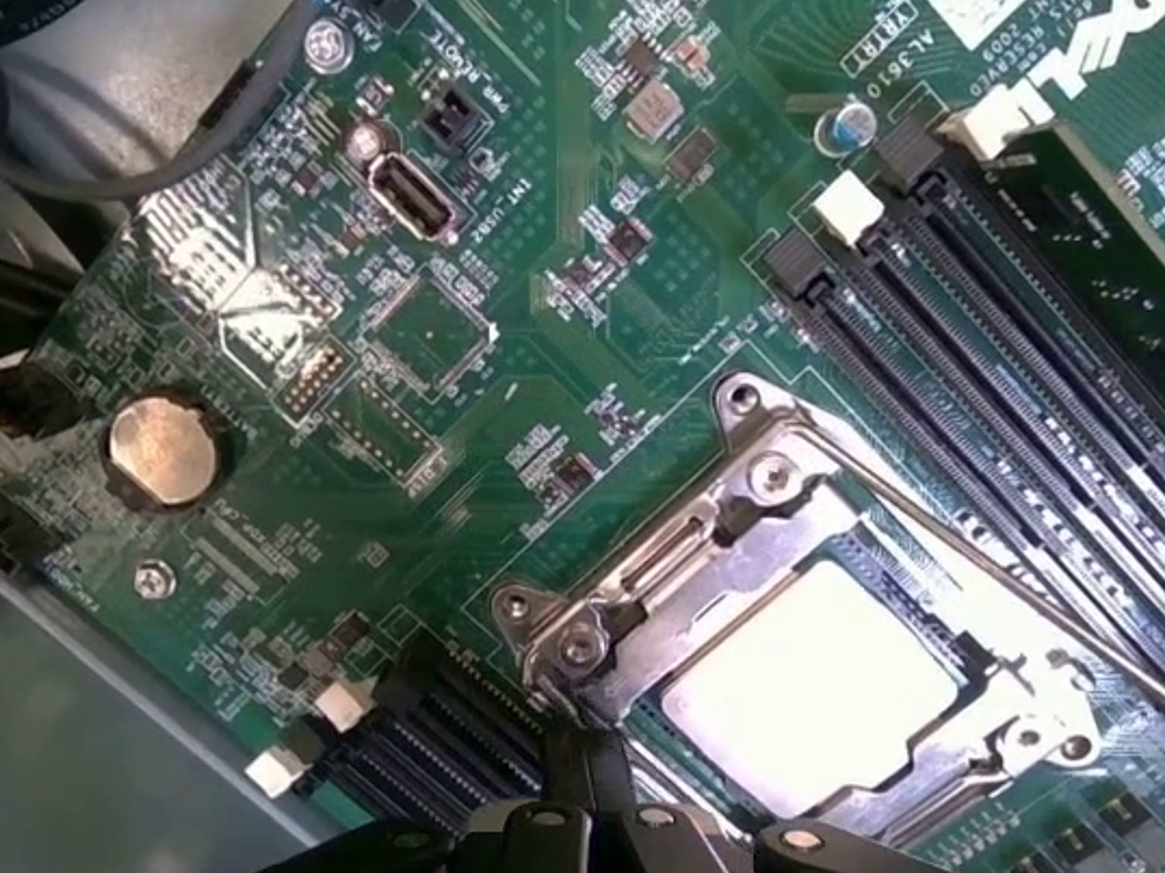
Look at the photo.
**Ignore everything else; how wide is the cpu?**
4.3 cm

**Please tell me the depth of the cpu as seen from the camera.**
15.4 cm

